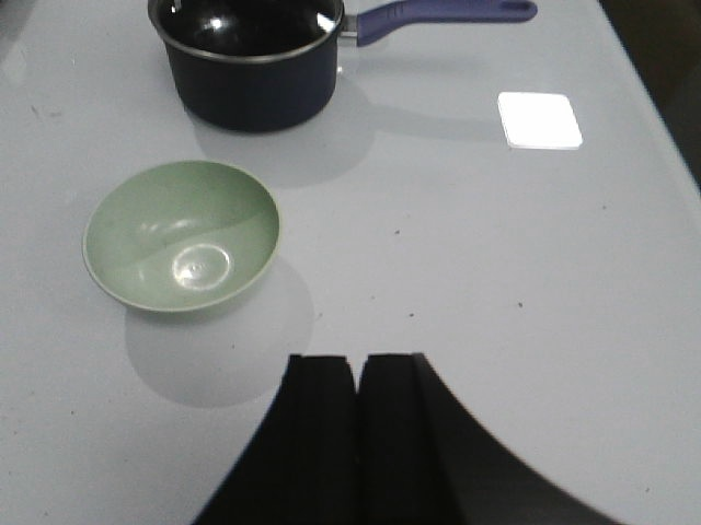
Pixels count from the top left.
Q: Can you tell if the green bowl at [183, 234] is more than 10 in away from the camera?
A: Yes.
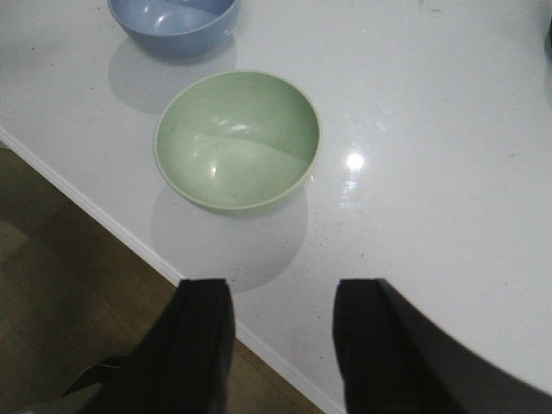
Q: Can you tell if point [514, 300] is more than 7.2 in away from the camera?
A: Yes.
